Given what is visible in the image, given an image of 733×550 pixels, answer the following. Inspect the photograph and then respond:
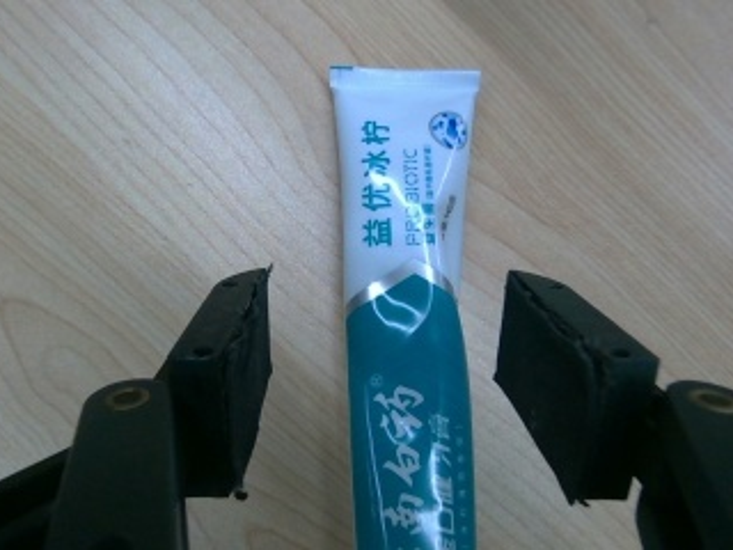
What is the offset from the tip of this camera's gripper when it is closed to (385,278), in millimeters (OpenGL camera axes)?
(2, 8, -23)

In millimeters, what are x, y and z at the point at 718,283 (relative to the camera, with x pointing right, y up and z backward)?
(117, -3, -171)

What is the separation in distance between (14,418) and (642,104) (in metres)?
0.222

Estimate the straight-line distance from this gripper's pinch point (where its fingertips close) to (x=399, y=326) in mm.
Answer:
22

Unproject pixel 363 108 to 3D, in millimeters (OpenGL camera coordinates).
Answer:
(-1, 49, -148)

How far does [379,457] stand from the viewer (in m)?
0.128

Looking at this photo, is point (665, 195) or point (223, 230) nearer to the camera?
point (223, 230)

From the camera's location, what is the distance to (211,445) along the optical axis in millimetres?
71

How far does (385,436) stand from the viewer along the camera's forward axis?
129 millimetres

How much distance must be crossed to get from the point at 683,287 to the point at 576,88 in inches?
2.97

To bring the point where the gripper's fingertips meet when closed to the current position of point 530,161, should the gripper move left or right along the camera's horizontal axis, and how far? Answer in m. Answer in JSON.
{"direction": "right", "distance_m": 0.050}

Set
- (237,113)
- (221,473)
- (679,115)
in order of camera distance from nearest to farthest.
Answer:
(221,473) < (237,113) < (679,115)

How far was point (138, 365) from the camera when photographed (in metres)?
0.142

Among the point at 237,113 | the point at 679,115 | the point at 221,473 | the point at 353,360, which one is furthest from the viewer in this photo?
the point at 679,115

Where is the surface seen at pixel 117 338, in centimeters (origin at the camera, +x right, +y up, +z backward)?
(-7.3, -1.9, -14.2)

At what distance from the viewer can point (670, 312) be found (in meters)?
0.167

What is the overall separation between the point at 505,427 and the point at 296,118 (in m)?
0.117

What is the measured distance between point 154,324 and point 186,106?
0.068 metres

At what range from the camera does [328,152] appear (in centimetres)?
15.7

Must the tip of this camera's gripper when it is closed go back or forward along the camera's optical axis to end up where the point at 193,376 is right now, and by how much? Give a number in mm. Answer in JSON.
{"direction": "back", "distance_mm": 45}

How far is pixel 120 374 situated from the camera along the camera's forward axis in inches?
5.56

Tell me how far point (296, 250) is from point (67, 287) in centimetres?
6.9

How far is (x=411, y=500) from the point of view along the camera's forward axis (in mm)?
125

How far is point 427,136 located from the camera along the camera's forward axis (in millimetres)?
145

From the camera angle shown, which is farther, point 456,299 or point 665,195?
point 665,195
